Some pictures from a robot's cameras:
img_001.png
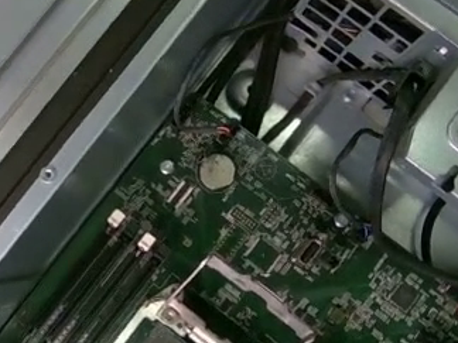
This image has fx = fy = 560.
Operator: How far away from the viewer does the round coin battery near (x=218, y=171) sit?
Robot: 0.311 meters
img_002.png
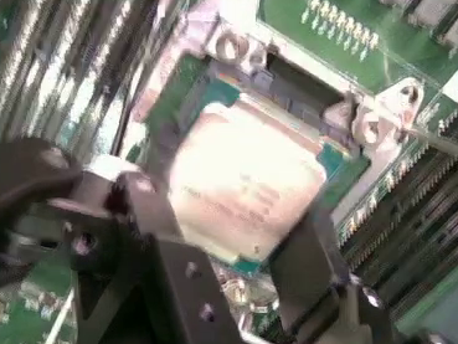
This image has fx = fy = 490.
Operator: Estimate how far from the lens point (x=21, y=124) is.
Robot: 0.143 meters
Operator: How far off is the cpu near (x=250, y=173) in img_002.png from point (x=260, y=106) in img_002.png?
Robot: 0.020 meters
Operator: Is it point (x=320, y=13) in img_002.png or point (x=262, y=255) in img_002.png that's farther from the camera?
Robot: point (x=262, y=255) in img_002.png
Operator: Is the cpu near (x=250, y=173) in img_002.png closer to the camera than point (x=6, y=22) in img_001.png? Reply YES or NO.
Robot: YES
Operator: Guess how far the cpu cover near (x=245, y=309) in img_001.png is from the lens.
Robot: 0.308 meters
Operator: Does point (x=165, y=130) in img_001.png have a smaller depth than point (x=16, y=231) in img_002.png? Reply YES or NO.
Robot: NO
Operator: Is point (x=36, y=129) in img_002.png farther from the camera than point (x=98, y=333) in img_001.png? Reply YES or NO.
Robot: NO
